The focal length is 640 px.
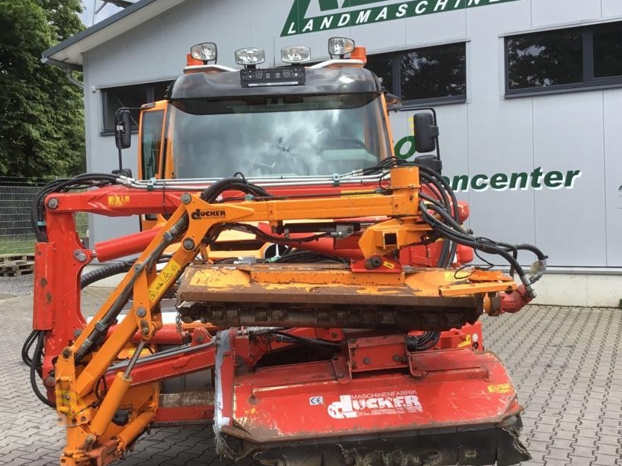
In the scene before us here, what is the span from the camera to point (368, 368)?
3.06 metres

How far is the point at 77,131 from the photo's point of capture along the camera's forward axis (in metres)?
25.6

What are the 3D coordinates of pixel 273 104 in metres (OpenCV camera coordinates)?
(-0.28, -0.96, 4.79)

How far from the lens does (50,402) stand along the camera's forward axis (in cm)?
365

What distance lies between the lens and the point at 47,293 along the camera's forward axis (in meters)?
3.46

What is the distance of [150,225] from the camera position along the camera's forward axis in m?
4.71

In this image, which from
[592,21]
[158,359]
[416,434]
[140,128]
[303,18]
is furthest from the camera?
[303,18]

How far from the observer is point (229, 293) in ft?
9.18

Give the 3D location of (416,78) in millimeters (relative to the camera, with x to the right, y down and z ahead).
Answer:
(1704, -2506, 10338)

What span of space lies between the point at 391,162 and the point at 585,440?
2472mm

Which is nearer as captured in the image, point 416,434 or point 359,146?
point 416,434

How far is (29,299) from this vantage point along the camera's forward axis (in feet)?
39.5

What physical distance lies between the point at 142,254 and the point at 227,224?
48cm

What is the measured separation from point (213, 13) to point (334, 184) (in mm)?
8663

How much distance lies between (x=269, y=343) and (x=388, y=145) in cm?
209

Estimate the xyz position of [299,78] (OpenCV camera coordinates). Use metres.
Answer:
(-0.09, -1.17, 4.81)

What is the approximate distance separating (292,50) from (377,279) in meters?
2.92

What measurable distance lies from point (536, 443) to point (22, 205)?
13783 mm

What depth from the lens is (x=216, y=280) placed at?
2.88m

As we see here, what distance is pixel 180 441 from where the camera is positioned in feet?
15.6

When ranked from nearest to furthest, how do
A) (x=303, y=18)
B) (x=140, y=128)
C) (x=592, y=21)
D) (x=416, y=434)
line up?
1. (x=416, y=434)
2. (x=140, y=128)
3. (x=592, y=21)
4. (x=303, y=18)

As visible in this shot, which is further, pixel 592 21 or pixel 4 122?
pixel 4 122

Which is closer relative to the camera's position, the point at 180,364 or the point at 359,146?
the point at 180,364
